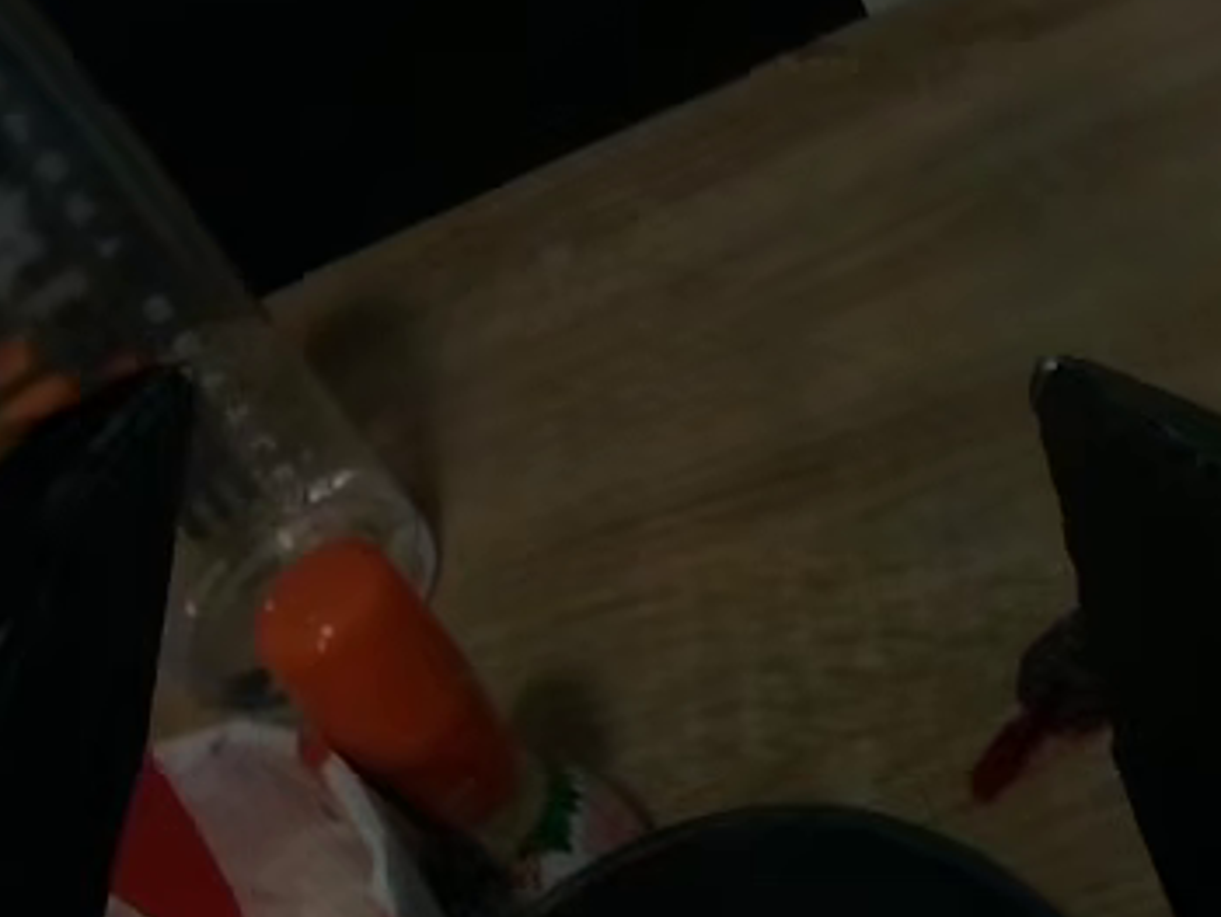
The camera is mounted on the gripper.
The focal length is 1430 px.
[request] depth of the orange cap at x=354, y=639
Options: 0.16 m | 0.34 m | 0.24 m
[reply] 0.24 m
[request] Figure out the length of the orange cap at x=354, y=639.
Options: 0.01 m | 0.06 m | 0.02 m | 0.03 m
[reply] 0.06 m
[request] How wide is the orange cap at x=354, y=639, so I know how far to open the claw?
Options: 0.13 m | 0.08 m | 0.03 m | 0.05 m
[reply] 0.03 m
